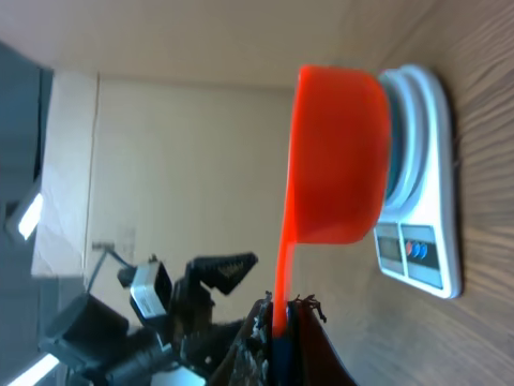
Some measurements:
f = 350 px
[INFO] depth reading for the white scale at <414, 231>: 13 in
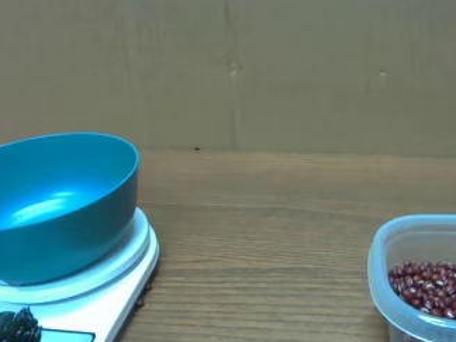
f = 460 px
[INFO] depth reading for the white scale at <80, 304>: 13 in
